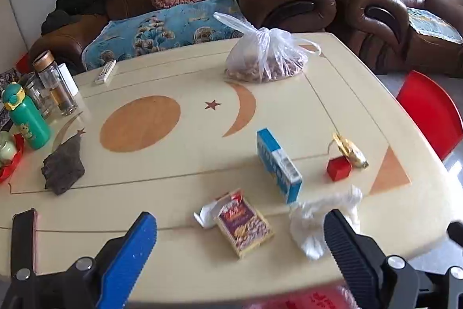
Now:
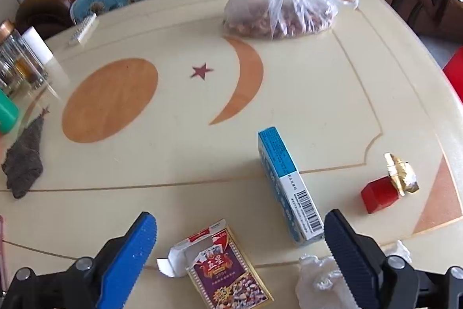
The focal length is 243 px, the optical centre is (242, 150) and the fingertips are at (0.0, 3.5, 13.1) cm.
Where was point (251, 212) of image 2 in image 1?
[255, 185]
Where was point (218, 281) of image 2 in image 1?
[237, 223]
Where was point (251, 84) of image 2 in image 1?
[248, 111]
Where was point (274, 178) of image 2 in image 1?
[268, 155]
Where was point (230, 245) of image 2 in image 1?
[243, 200]
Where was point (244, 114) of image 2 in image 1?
[246, 129]
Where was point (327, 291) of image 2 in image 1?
[311, 223]
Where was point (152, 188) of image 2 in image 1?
[182, 177]
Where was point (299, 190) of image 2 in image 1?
[285, 158]
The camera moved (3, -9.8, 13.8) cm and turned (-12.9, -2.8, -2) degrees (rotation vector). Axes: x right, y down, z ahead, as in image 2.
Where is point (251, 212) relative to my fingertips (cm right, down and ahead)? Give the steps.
Match in image 1: (255, 185)
Lens distortion: small
Corrected for the turn = (255, 185) rotated by (12.9, 2.8, 2) degrees = (267, 131)
Disparity in y = 131 - 212 = -81 px
Pixels from centre = 131 - 150 = -19 px
Depth = (focal length · move down - pixels from centre · move ahead) / disparity = (243 · (-9.8) - (-19) · 13.8) / (-81) = (-2381.4 - (-262.2)) / (-81) = -2119.2 / (-81) = 26.2 cm
Right of the camera ≈ 1.0 cm
Down from the camera ≈ 6.9 cm
From the fingertips = (right, down, depth) - fingertips = (1.0, 6.9, 26.2) - (0.0, 3.5, 13.1) = (1.0, 3.4, 13.1) cm
Between the fingers? no
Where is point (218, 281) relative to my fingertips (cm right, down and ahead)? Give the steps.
Match in image 1: (237, 223)
Lens distortion: too large to triangulate
Estimated depth ≈ 20.4 cm
Right of the camera ≈ -2.2 cm
Down from the camera ≈ 12.3 cm
From the fingertips = (right, down, depth) - fingertips = (-2.2, 12.3, 20.4) - (0.0, 3.5, 13.1) = (-2.2, 8.8, 7.3) cm
Between the fingers? no
